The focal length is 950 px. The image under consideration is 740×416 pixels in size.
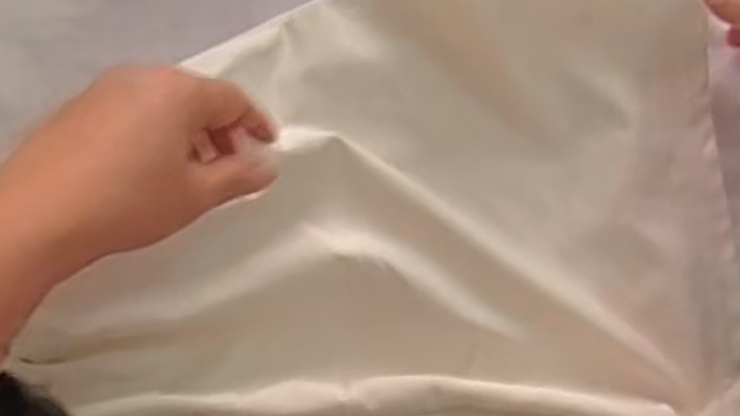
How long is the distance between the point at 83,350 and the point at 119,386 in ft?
0.113

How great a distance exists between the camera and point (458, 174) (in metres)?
0.568

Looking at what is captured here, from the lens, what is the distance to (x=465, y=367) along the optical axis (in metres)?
0.540

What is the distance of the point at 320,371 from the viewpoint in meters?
0.557

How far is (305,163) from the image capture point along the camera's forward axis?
536 mm

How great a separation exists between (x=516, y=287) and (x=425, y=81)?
13.1 cm

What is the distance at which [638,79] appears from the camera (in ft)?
1.810

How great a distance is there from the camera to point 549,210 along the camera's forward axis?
1.845 feet

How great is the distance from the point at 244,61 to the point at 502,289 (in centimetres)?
20.2

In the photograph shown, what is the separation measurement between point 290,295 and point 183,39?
180mm

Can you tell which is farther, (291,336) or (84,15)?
(84,15)

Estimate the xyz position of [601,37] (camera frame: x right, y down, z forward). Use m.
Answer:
(0.133, -0.098, 0.548)

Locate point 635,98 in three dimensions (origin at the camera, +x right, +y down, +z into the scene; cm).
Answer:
(15.5, -6.4, 55.2)

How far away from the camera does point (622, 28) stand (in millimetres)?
547

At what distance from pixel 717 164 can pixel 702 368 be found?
12.1cm

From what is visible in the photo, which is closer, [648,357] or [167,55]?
[648,357]

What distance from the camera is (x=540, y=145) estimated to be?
56.1 cm

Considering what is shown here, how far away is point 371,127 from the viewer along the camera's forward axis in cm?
56.8

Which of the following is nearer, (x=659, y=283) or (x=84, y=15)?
(x=659, y=283)

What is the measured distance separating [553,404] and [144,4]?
0.348 m

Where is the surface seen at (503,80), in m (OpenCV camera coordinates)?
(0.078, -0.074, 0.556)
